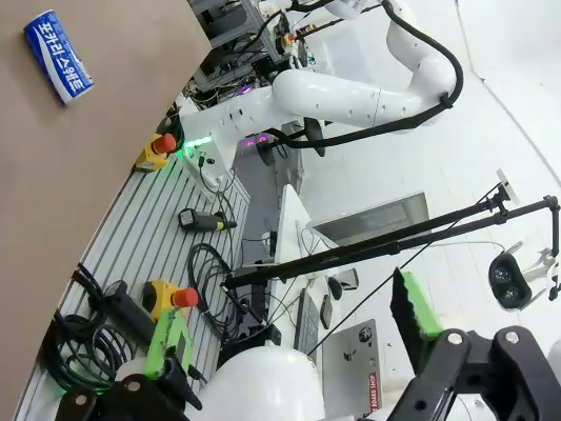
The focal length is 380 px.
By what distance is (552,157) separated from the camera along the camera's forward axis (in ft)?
9.51

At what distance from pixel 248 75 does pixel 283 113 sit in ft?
6.80

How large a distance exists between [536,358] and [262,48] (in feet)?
9.42

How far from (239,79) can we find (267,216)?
53.58 inches

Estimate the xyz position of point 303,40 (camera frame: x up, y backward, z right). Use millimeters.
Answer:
(1441, -3023, 208)

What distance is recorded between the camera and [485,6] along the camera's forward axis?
3.73 meters

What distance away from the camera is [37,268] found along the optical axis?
1.214 feet

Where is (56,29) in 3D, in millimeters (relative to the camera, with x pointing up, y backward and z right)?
(241, -407, -298)

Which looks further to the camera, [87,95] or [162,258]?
[162,258]

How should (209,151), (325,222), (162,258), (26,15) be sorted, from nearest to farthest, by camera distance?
1. (26,15)
2. (162,258)
3. (209,151)
4. (325,222)

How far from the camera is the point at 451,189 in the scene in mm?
3396

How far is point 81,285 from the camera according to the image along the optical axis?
582mm

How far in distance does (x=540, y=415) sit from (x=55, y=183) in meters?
0.51

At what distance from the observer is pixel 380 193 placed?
386.0 centimetres

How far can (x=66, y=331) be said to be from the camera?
49.4 centimetres

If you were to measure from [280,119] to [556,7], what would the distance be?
194.63 inches

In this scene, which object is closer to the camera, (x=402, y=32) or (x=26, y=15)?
(x=26, y=15)

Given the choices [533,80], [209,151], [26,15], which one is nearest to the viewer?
[26,15]

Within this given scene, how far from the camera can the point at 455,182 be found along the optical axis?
3418 millimetres

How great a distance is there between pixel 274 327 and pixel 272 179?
3143 mm

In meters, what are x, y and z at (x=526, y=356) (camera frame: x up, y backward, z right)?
(-0.040, -0.083, 0.067)

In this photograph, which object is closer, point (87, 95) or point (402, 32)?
point (87, 95)

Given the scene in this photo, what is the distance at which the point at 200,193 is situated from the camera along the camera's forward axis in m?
1.02
